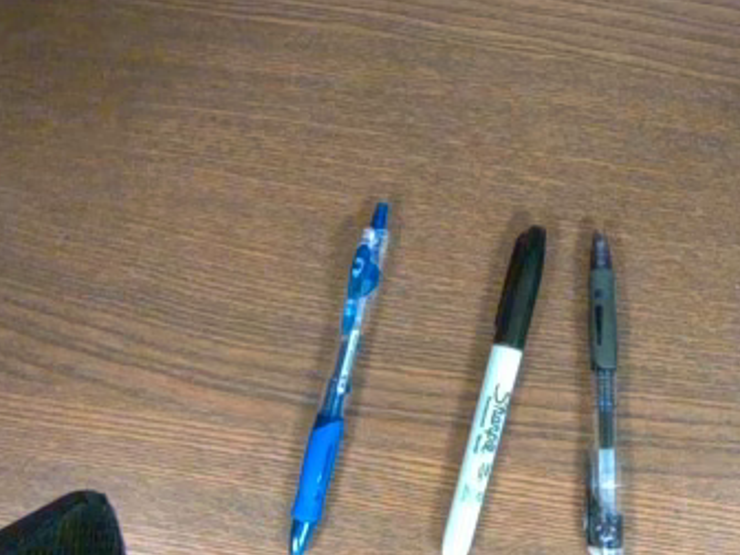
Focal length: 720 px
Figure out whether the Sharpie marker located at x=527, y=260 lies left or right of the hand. Right
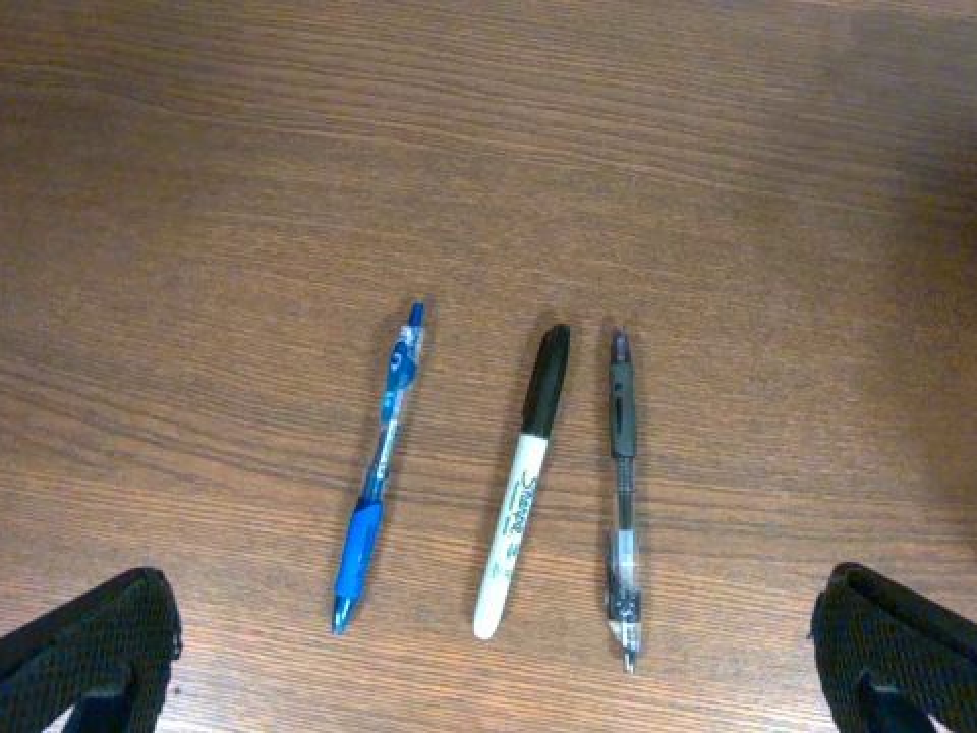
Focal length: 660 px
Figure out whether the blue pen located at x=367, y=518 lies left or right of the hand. Left
